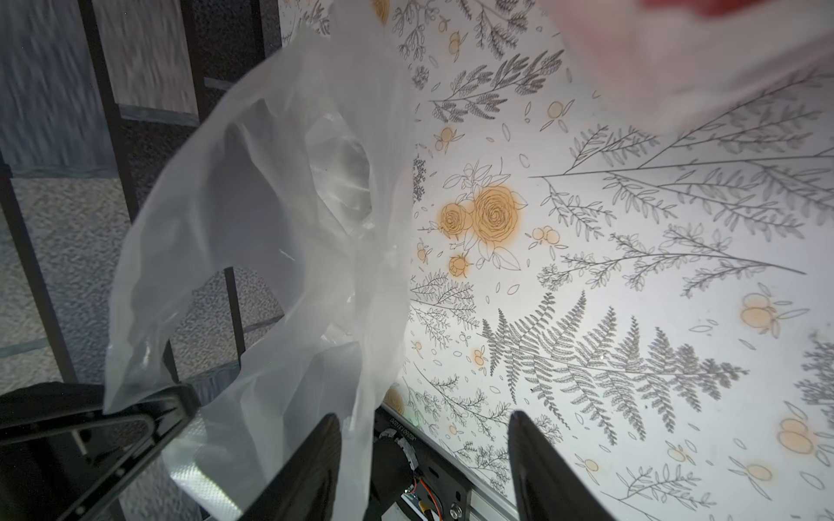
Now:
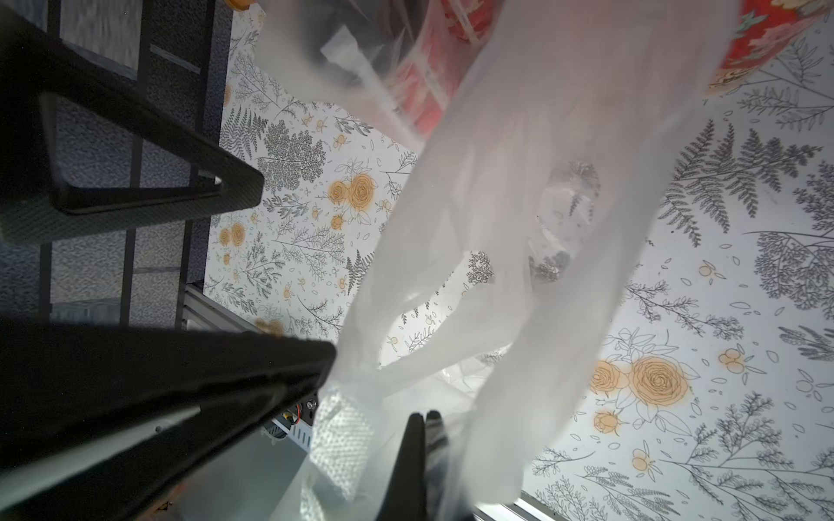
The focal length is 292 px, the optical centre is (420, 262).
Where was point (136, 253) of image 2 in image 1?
[242, 312]
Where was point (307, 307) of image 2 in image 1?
[429, 380]
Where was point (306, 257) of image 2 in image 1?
[418, 313]
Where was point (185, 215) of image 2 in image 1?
moved
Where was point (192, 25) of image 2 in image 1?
[240, 38]
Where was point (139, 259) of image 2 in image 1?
[246, 317]
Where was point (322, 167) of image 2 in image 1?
[423, 185]
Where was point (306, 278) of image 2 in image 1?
[421, 341]
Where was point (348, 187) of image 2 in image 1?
[469, 211]
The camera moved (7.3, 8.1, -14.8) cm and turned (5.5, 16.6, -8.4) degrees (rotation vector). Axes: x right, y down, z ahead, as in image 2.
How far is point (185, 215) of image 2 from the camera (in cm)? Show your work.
Match in image 1: it moved, so can't triangulate
Depth by eye ≈ 11.6 cm
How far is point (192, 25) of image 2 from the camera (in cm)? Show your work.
Match in image 1: (240, 38)
Lens distortion: small, but non-square pixels can throw off triangulation
Depth by eye ≈ 50.8 cm
